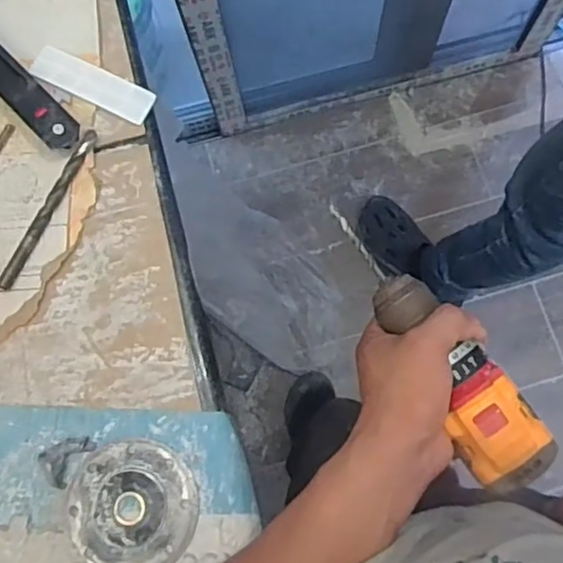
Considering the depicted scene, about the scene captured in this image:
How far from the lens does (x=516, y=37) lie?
143.3cm

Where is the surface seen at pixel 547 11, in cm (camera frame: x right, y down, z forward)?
(54.4, -55.7, 125.3)

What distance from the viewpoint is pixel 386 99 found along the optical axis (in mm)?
1416

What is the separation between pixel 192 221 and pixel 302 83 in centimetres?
41.9

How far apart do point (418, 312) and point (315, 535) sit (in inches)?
6.03

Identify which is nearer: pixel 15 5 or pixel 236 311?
pixel 15 5

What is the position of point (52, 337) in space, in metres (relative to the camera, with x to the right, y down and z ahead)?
(-0.161, 0.037, 0.452)

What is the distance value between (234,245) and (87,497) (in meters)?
0.93

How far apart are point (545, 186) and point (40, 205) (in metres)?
0.69

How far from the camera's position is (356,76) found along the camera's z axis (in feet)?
4.61

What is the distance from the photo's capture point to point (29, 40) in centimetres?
49.1

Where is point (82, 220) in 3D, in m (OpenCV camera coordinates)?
(-0.146, -0.047, 0.464)

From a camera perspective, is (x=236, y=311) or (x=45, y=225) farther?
(x=236, y=311)

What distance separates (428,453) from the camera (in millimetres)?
393

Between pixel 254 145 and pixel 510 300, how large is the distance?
647 millimetres

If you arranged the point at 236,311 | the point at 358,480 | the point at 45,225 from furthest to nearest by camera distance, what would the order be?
the point at 236,311 → the point at 45,225 → the point at 358,480

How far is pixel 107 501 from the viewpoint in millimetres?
425

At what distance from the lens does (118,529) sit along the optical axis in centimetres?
42.1

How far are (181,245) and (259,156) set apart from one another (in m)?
0.96

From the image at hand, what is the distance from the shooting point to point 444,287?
120.8cm

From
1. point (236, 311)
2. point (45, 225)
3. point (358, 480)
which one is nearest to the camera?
point (358, 480)

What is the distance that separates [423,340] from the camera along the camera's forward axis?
388 mm
